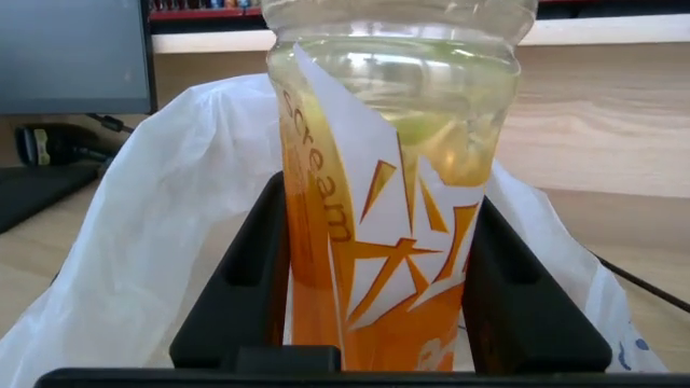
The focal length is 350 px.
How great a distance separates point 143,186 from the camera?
0.189 metres

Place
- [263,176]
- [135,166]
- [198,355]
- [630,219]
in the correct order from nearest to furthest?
[198,355] → [135,166] → [263,176] → [630,219]

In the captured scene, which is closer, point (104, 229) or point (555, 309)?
point (555, 309)

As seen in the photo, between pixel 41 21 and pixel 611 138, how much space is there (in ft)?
2.001

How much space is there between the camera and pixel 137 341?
163 mm

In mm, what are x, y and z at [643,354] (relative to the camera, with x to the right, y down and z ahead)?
(137, 73, 161)

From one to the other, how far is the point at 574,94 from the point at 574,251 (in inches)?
10.62

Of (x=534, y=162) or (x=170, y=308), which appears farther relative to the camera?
(x=534, y=162)

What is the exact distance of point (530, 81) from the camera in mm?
386

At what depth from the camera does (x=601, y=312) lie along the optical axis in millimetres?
163

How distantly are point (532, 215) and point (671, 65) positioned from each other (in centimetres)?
28.8

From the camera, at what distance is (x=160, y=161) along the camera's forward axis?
20.4 cm

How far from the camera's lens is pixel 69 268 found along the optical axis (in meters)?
0.138

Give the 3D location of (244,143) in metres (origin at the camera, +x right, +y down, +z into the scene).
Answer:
(-0.070, -0.036, 0.252)

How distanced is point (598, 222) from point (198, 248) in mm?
365

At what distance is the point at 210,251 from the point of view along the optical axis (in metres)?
0.256

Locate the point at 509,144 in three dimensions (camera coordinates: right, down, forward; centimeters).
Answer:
(19.7, -5.9, 41.7)

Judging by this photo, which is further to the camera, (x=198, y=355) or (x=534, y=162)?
(x=534, y=162)

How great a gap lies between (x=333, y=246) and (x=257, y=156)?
0.624 feet

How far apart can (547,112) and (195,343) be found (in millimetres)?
434

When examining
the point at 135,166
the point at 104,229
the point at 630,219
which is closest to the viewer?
the point at 104,229

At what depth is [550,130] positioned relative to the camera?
0.400 m

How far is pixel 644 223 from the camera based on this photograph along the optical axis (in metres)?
0.341
